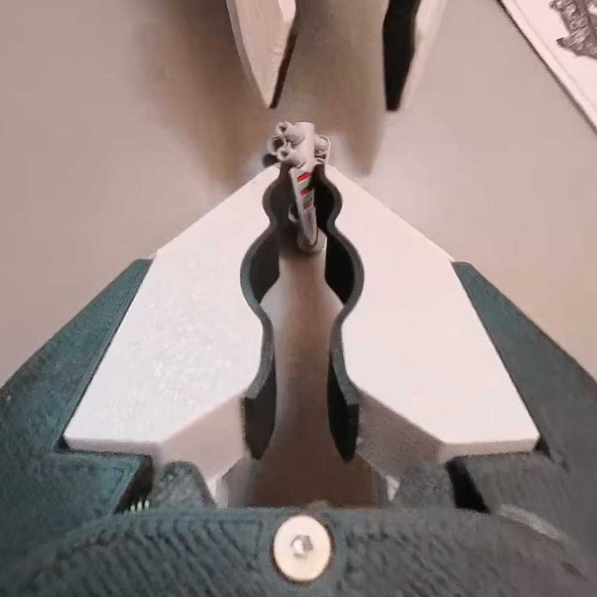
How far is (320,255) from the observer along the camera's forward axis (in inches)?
6.45

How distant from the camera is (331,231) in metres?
0.10

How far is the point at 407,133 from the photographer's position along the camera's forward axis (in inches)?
6.94

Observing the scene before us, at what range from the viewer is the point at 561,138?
0.599 feet

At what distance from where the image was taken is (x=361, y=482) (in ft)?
0.50

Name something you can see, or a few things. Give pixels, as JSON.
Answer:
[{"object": "red-striped panel", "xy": [305, 192]}]
